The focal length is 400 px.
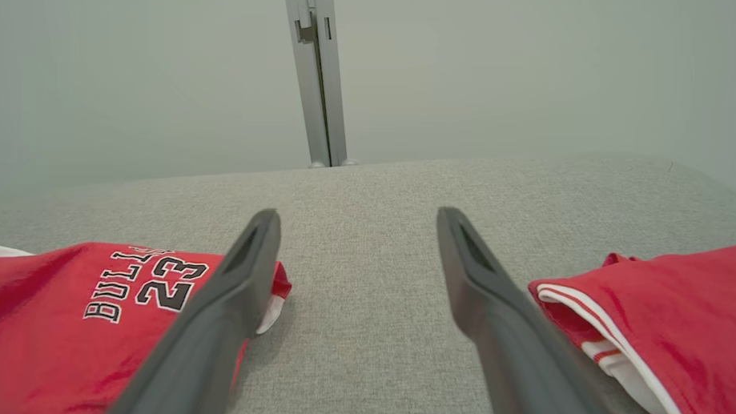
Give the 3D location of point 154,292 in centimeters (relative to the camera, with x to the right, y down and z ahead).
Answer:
(-11.8, 4.8, 21.4)

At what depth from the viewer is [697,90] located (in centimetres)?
70.1

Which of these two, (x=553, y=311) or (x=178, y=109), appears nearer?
(x=553, y=311)

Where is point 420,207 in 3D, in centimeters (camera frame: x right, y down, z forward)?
(4.8, 0.1, 36.8)

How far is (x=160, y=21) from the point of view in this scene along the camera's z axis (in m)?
0.63

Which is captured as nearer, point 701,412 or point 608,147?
point 701,412

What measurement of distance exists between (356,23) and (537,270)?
0.52m

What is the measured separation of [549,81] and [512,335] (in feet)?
2.39

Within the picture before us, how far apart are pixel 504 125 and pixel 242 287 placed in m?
0.73

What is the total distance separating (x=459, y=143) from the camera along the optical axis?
759mm

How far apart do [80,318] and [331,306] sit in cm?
14.6

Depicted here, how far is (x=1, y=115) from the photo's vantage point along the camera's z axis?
705mm

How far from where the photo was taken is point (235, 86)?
2.282 ft

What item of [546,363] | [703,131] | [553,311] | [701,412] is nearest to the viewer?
[546,363]

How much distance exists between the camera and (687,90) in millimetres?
701

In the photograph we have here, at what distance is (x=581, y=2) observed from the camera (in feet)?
2.06

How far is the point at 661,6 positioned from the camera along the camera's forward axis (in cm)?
62.8
